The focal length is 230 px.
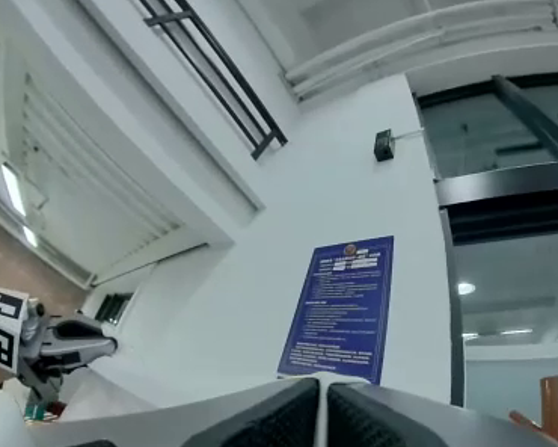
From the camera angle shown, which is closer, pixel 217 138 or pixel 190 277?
pixel 217 138

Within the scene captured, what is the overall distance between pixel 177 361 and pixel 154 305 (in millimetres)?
757

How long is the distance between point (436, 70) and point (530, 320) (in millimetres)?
2600

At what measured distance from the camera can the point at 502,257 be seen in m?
0.70

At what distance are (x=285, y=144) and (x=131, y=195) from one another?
1460 mm

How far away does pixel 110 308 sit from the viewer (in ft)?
12.12

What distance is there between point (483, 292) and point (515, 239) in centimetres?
33.8

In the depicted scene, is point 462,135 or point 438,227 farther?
point 462,135

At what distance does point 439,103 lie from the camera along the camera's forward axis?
2125mm

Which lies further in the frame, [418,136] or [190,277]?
[190,277]

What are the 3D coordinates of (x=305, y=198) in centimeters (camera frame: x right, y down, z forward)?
(13.6, -13.2, 120.1)

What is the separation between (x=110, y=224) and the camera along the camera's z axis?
2.39 metres

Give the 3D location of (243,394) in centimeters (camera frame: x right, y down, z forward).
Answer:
(-1.7, 6.7, 7.6)

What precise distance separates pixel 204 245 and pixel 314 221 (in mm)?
996

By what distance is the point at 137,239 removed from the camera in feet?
8.06

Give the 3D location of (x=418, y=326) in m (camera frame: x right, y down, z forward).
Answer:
(0.319, 0.233, 0.427)

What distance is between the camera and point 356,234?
772 mm

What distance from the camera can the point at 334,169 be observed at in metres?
1.25

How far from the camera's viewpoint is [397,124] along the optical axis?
1229mm

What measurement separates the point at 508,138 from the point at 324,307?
2029mm

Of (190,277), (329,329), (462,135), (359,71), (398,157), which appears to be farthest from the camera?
(359,71)

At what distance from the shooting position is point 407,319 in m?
0.46

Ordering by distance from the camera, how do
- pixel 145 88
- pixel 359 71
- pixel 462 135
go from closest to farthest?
pixel 145 88 < pixel 462 135 < pixel 359 71
